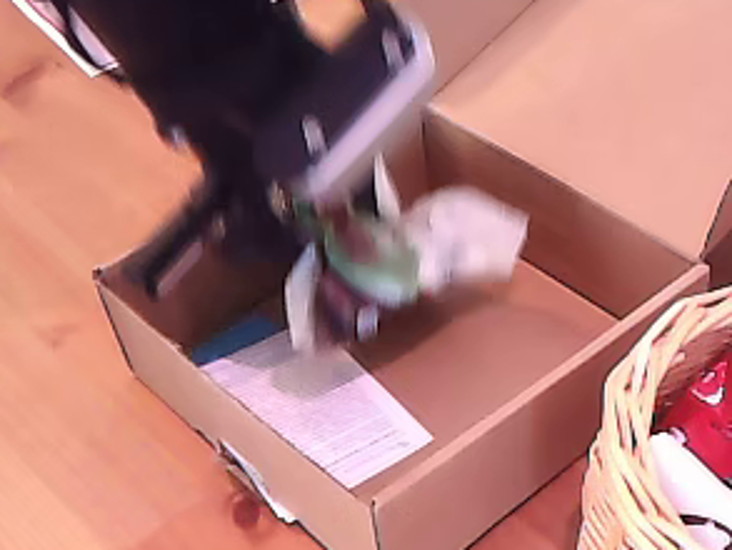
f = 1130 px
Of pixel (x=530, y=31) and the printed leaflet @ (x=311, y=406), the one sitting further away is pixel (x=530, y=31).
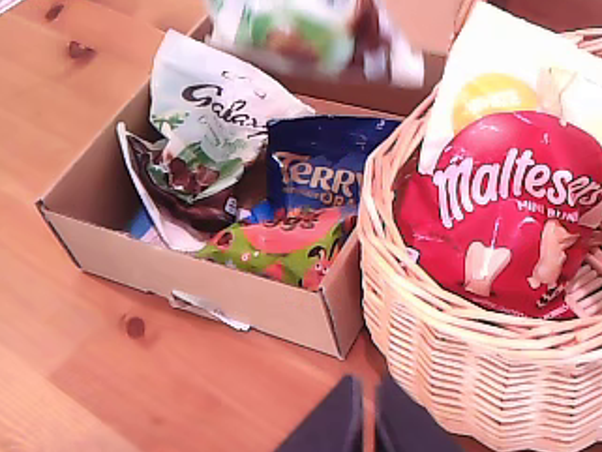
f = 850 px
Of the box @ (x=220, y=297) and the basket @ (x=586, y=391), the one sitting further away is the box.
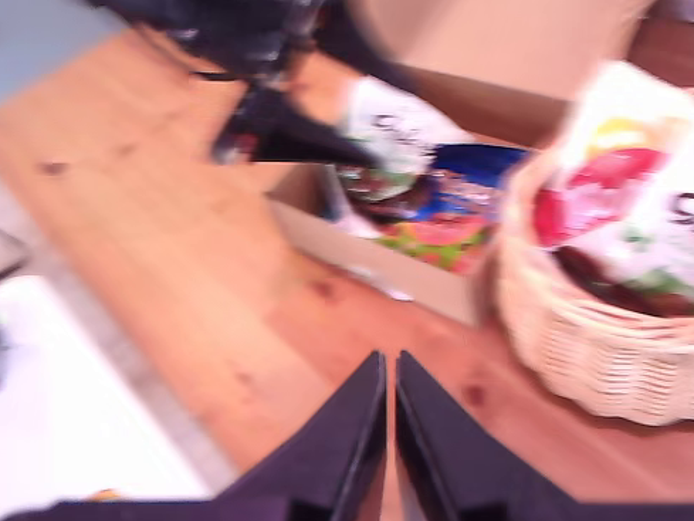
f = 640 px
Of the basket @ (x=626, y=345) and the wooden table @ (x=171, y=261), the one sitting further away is the wooden table.
